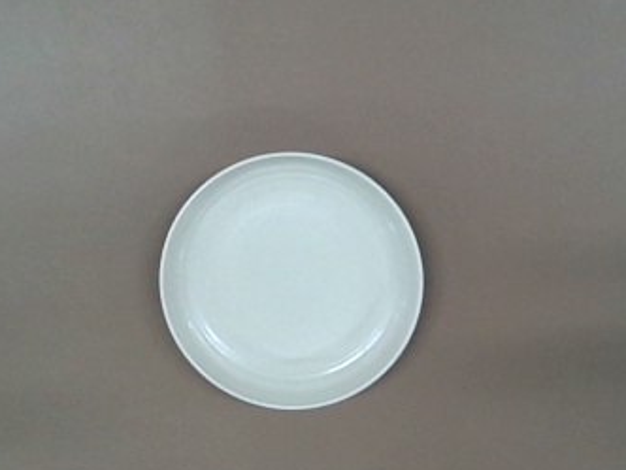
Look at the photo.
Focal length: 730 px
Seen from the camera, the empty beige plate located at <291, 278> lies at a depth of 56.9 cm.
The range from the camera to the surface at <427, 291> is 57.1 cm.
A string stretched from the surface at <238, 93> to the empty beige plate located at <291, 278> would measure 14.7 cm.
